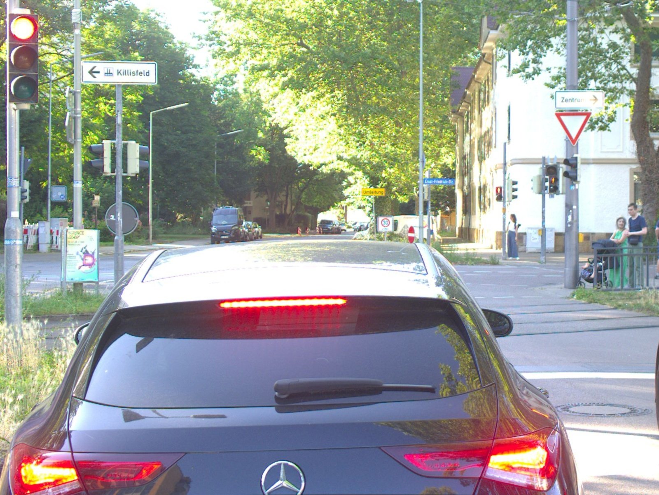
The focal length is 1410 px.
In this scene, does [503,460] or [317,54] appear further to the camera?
[317,54]

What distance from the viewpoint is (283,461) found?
11.8ft

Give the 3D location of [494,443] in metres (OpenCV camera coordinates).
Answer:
(0.44, 0.52, 3.74)

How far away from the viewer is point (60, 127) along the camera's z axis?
2603 inches

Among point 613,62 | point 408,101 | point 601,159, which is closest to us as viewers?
point 613,62

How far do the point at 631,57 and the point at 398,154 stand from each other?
55.3ft

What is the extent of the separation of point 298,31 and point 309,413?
6059cm

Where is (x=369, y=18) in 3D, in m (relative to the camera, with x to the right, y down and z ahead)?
(1.86, -10.48, 65.15)

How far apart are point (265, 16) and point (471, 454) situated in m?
61.9

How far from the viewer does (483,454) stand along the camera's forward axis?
12.2 feet

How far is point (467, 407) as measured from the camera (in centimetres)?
385

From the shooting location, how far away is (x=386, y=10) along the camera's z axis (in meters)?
70.0

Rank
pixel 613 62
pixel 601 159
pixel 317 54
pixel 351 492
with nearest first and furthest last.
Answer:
pixel 351 492, pixel 613 62, pixel 601 159, pixel 317 54

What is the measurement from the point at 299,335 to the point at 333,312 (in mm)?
148

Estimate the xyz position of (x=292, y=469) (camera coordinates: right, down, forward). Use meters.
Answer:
(-0.10, 0.58, 3.72)

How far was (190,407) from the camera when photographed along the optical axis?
3.82 meters

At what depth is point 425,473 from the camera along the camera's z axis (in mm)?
3654

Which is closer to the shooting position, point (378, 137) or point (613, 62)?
point (613, 62)

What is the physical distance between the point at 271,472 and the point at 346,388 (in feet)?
1.14

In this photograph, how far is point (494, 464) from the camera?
3.70 m

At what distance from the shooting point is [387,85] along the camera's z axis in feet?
205

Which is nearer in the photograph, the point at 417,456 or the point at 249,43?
the point at 417,456

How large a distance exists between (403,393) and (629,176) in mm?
55566
